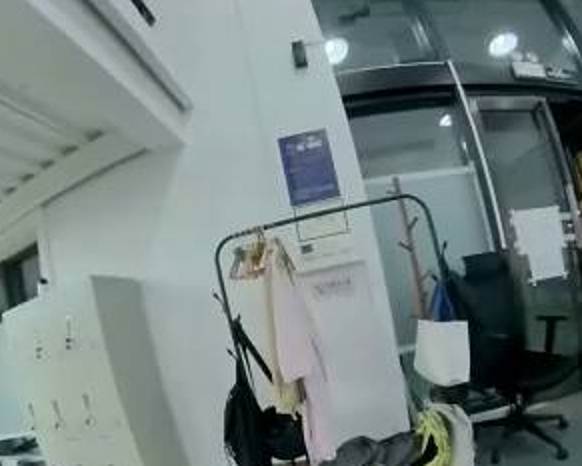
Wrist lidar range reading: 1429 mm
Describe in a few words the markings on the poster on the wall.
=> Pale lines of print
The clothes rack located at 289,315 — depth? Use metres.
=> 1.13 m
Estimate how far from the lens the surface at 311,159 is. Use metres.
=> 1.91 m
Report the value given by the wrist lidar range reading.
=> The wrist lidar range reading is 1429 mm.
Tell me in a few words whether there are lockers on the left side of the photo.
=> Yes, pale lockers
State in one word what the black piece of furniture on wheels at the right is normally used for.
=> Sitting
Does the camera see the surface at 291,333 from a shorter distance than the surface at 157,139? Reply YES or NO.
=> YES
